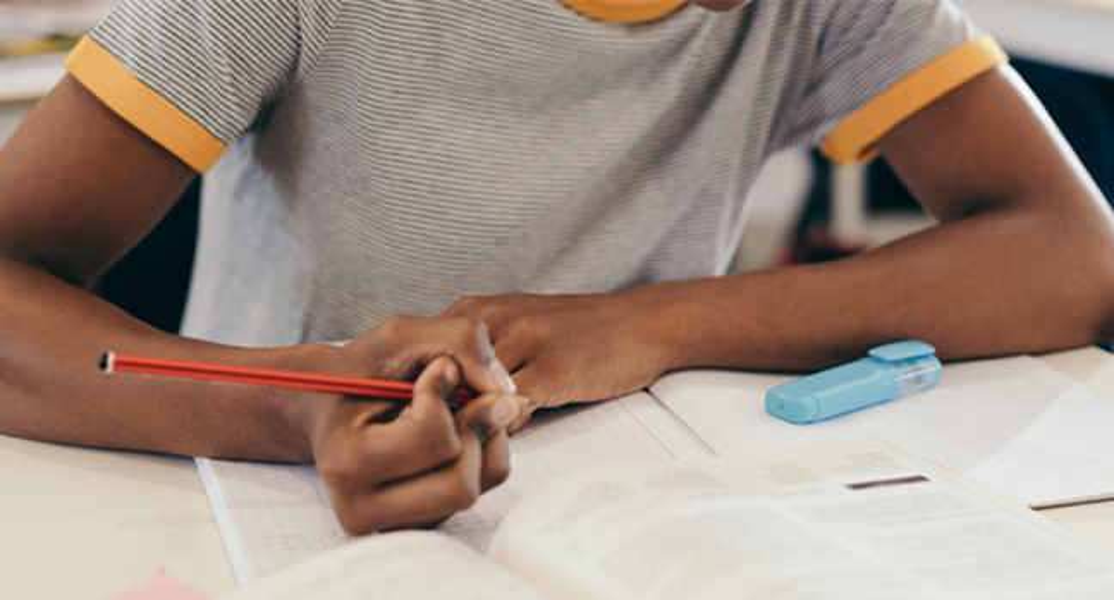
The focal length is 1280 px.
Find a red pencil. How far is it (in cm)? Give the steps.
Pixel: (269, 377)
Edge pixels: (100, 363), (471, 397)
Apparent size = sqrt((471 - 100)^2 + (397 - 363)^2) = 373 px
Physical size: about 15.0 cm
Distance = focal length * physical size / apparent size = 1280 * 15.0 / 373 = 51.5 cm
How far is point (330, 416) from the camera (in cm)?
55.8
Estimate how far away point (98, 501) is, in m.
0.578
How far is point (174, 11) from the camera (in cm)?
69.1
